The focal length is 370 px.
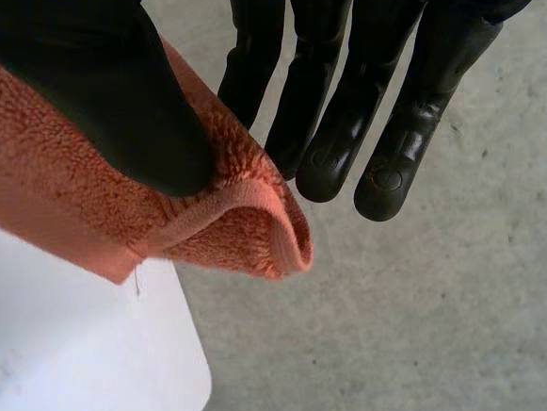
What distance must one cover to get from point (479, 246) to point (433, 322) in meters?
0.15

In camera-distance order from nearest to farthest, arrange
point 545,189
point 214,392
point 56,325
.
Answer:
point 56,325
point 545,189
point 214,392

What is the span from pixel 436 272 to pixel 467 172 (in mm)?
177

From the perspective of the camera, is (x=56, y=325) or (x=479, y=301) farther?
(x=479, y=301)

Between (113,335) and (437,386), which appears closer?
(113,335)

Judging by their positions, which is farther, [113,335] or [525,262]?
[525,262]

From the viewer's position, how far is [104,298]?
51.5 cm

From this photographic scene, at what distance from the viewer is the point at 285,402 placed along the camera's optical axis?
71.2 centimetres

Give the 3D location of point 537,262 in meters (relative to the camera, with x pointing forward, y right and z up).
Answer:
(0.608, 0.429, -0.093)

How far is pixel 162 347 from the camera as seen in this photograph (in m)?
0.61

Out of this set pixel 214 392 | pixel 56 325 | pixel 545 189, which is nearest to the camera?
pixel 56 325

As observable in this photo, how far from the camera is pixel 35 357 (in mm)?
387

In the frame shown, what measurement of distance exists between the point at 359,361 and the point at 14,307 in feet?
1.81

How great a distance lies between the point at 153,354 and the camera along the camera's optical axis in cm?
58.0

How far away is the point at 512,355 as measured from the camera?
24.60 inches

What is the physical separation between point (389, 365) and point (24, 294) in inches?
23.04

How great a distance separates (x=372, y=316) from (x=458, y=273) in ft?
0.54

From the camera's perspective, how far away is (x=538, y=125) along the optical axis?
59.4cm

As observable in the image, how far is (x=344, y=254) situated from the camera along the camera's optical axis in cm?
67.0

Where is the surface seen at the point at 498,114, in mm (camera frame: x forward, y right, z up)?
(604, 363, 147)

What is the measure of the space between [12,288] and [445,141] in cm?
64.4

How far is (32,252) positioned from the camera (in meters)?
0.43

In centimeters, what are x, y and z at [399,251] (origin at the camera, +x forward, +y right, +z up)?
(65.0, 21.9, -8.0)
